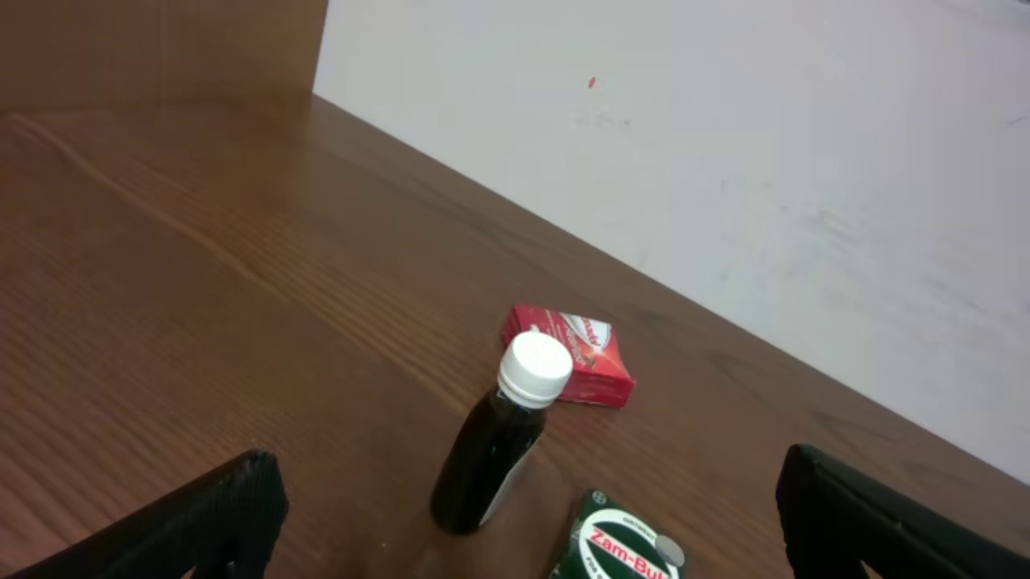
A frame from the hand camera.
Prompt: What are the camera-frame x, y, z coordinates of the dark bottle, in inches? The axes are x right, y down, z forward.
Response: -0.3, 2.4, 9.0

